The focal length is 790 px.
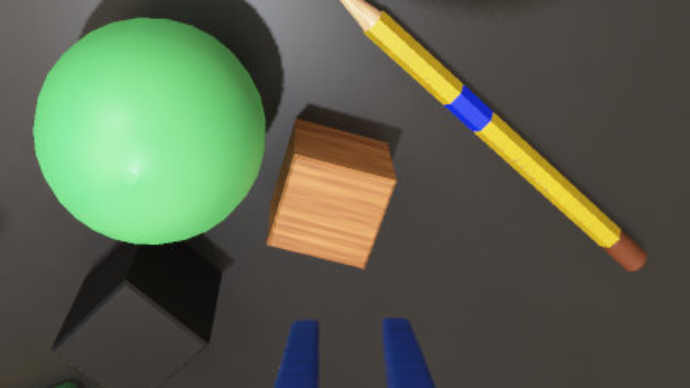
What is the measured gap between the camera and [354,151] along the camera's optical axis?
9.48 inches

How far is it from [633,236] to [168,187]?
166mm

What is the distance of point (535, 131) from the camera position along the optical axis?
25.8cm

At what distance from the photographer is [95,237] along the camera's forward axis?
0.879 ft

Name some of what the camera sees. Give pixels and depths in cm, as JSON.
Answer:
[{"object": "cube", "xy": [330, 194], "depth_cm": 23.0}, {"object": "block", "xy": [140, 317], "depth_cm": 23.2}, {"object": "pencil", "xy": [489, 128], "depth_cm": 24.8}, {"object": "ball", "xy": [150, 131], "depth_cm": 18.9}]

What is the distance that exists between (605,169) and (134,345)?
0.529 feet

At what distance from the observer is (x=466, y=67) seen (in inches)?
9.75

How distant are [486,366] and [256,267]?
9.6 cm

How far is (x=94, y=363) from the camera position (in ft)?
0.782

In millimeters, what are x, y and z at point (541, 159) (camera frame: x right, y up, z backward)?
(63, 11, -256)

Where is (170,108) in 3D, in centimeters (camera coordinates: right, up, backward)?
(-4.2, 2.1, -19.0)

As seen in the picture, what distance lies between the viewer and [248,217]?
0.877 ft

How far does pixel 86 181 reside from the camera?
0.635 ft

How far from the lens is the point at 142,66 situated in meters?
0.192
